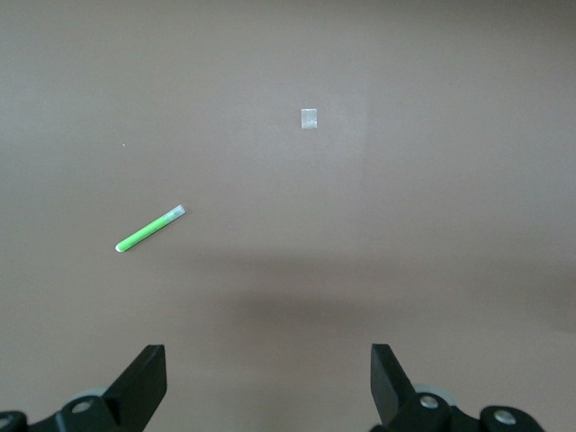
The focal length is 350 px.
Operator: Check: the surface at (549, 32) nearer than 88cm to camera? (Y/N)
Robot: Y
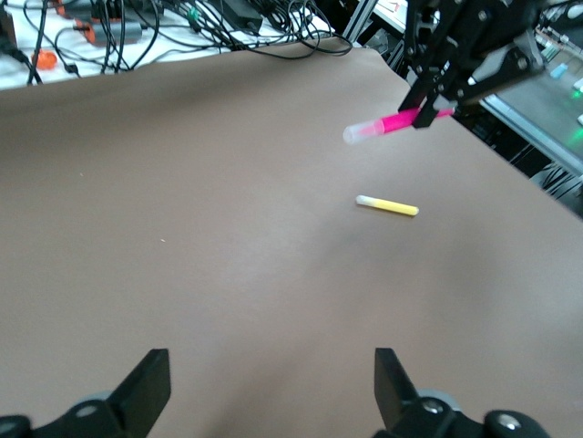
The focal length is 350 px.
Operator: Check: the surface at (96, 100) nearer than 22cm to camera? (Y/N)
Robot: N
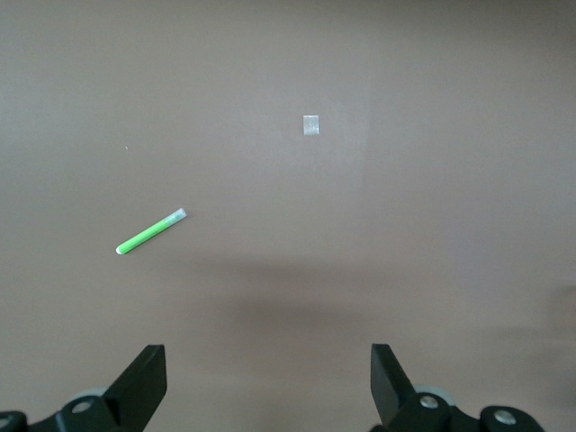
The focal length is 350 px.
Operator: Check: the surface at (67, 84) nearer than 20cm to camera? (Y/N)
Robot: N
